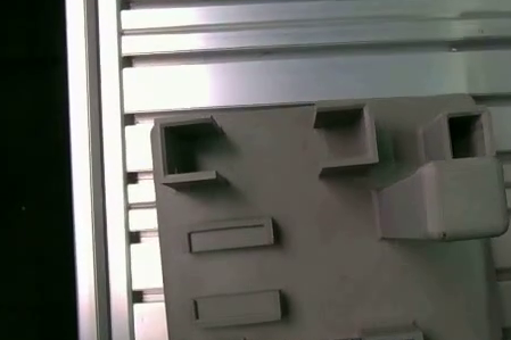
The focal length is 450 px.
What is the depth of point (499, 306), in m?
0.303
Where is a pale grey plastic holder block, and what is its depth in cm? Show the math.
Pixel: (280, 266)
Opposite edges: (163, 275), (490, 253)
Apparent size = √((490 − 163)² + (275 − 253)²) = 328 px
True size ≈ 21.6 cm
Distance = focal length × true size ÷ apparent size = 450 × 21.6 ÷ 328 = 29.6 cm
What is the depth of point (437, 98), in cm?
30.2
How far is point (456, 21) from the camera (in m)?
0.309
